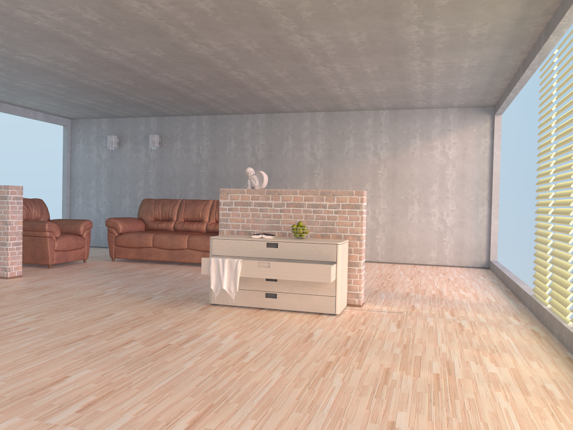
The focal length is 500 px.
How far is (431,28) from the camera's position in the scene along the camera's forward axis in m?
4.30

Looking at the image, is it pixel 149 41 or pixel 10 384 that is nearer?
pixel 10 384

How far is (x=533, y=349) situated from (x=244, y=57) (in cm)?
386

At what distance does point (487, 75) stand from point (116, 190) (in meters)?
6.75

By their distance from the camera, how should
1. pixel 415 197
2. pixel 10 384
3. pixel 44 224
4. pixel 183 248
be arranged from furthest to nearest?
pixel 415 197 > pixel 183 248 > pixel 44 224 > pixel 10 384

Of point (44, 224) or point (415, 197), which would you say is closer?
point (44, 224)

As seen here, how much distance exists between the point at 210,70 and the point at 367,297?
316 cm

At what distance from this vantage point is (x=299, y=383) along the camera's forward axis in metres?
2.55

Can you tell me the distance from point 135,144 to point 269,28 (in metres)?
5.58

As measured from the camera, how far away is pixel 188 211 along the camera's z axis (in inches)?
309

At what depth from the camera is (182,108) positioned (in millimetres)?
8245

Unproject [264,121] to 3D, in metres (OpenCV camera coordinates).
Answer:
(-0.38, -1.61, 8.58)

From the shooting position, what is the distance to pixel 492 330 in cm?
375

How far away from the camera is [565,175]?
359 cm

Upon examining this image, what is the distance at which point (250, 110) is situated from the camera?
325 inches

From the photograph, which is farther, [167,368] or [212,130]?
[212,130]

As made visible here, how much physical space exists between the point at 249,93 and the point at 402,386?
5.28 metres

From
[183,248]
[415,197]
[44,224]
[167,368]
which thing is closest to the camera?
[167,368]

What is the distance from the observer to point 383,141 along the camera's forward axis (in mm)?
8013

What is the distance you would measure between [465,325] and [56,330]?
3046mm

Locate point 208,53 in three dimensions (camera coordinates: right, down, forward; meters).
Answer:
(-0.81, -1.68, 5.18)

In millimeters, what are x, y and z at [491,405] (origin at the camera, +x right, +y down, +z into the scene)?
(960, 889, 2323)

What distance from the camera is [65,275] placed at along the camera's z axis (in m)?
5.99
